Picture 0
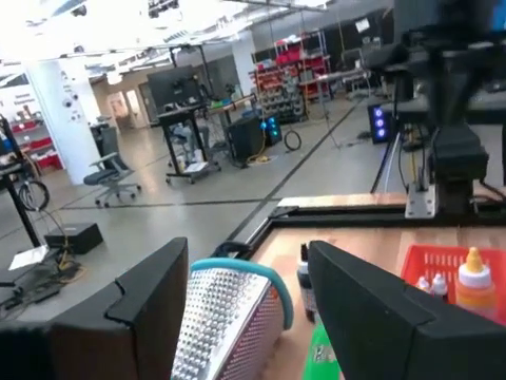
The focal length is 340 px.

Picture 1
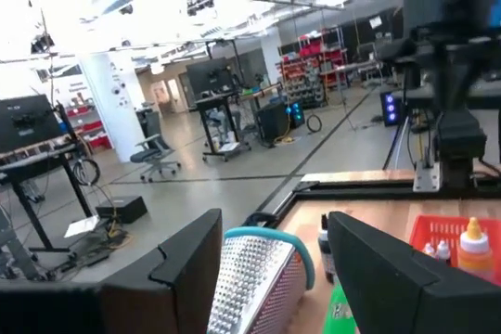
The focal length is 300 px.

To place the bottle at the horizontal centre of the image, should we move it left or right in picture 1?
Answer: left
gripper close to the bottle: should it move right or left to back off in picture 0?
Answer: left
